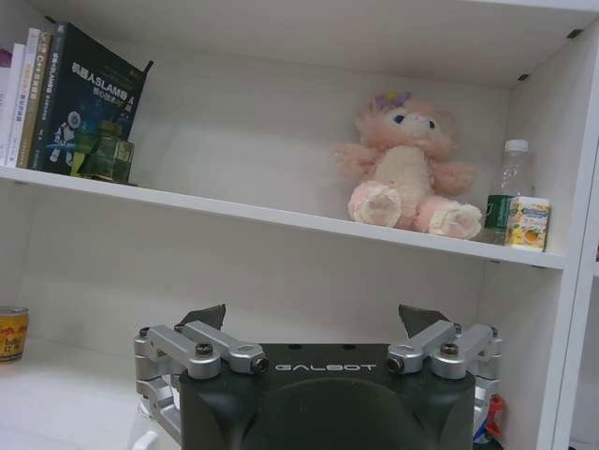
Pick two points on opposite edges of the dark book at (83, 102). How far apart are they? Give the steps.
Real size ≈ 18.2 cm
Edges: (43, 94), (133, 114)
Size in pixels = √((133 − 43)² + (114 − 94)²) = 92 px
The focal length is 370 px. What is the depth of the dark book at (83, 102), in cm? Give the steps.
Distance from the camera = focal length × real size ÷ size in pixels = 370 × 18.2 ÷ 92 = 73.2 cm
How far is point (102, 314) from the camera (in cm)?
77.9
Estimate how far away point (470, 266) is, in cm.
71.8
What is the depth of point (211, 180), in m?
0.767
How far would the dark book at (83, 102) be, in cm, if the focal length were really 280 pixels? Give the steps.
Distance from the camera = focal length × real size ÷ size in pixels = 280 × 18.2 ÷ 92 = 55.4 cm
